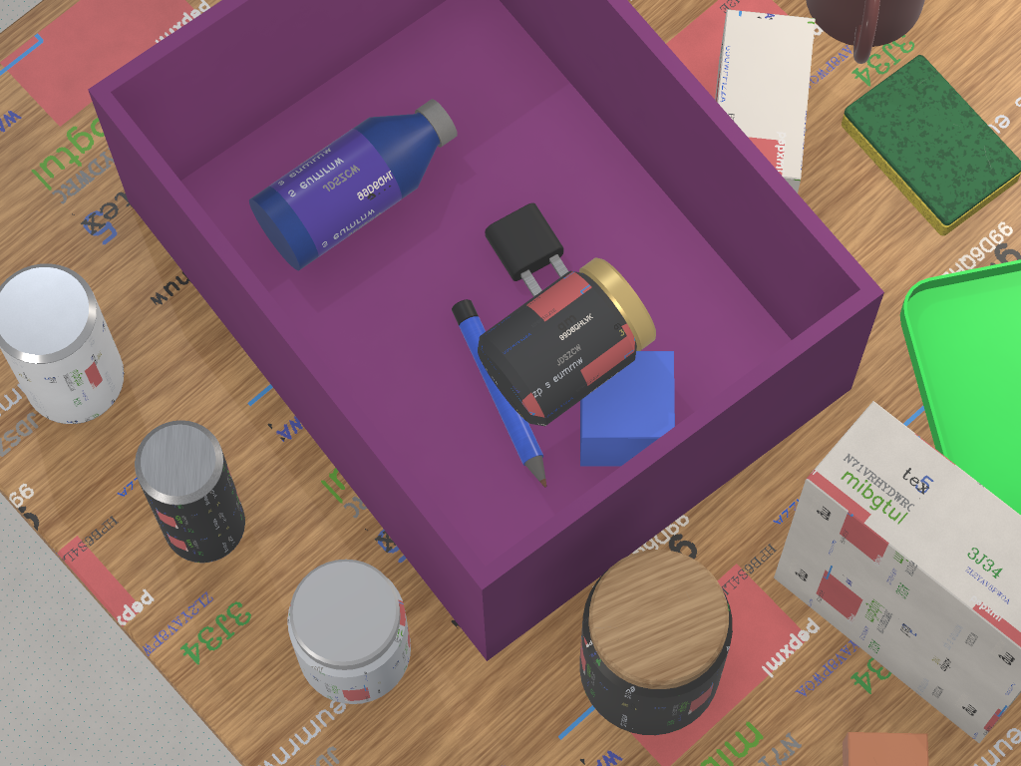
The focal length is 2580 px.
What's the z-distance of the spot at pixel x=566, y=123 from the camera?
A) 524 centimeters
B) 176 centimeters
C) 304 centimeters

B) 176 centimeters

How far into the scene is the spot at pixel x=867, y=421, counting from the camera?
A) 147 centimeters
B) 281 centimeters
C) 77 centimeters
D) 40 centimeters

A) 147 centimeters

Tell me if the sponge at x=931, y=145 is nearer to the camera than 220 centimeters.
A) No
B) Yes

B) Yes

